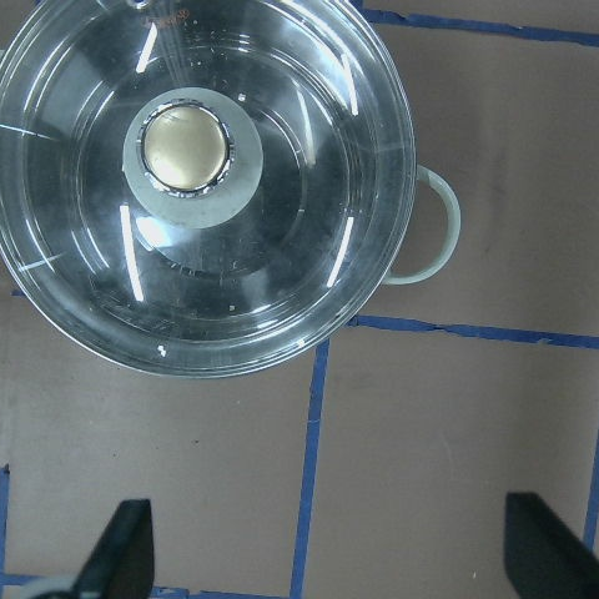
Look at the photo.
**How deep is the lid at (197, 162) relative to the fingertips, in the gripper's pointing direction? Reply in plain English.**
Still 5in.

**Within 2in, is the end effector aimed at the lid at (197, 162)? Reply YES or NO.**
NO

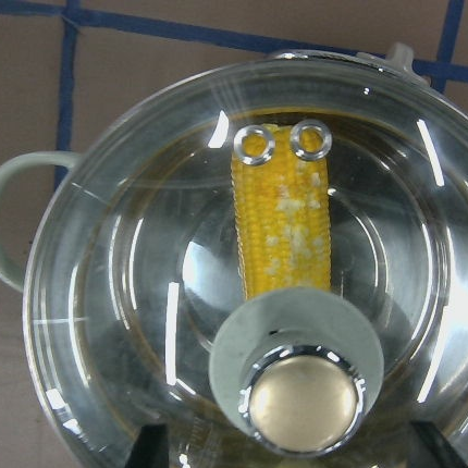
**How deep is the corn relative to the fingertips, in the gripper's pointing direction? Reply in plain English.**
Still 3in.

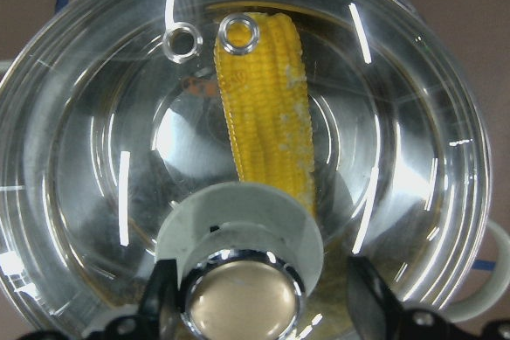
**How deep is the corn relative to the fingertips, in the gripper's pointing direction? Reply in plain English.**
Still 3in.

